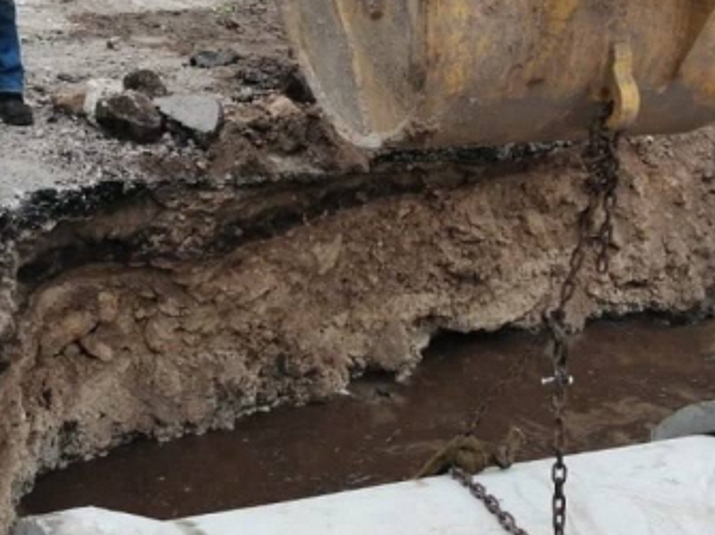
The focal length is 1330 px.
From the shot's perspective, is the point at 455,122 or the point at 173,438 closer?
the point at 455,122

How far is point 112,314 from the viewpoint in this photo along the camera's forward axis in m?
5.38

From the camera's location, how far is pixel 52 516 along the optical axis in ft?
9.88

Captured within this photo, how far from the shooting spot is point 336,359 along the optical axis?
6.03m

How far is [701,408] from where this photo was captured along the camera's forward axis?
383 cm

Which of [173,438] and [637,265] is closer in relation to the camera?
[173,438]

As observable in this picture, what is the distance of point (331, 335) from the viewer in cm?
602

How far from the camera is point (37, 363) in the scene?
5.12 m

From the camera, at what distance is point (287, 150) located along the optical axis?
18.1ft

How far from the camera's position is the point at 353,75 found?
153 inches

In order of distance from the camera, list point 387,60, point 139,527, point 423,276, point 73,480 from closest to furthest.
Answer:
1. point 139,527
2. point 387,60
3. point 73,480
4. point 423,276

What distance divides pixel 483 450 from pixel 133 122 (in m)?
2.52

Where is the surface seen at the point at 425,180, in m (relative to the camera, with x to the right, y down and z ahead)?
(0.31, -0.40, 6.02)

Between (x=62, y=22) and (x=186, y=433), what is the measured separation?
8.47ft

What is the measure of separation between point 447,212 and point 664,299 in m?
1.47

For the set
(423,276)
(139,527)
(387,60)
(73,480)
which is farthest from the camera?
(423,276)

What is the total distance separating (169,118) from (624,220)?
256cm

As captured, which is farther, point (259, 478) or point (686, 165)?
point (686, 165)

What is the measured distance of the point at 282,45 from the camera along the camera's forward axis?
6706mm

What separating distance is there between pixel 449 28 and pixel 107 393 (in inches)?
109

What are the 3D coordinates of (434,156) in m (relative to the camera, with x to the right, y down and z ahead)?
(0.34, -0.50, 5.94)

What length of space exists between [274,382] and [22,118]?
1576mm

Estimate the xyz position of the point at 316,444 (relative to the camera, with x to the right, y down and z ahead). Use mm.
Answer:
(-175, 752, 5737)
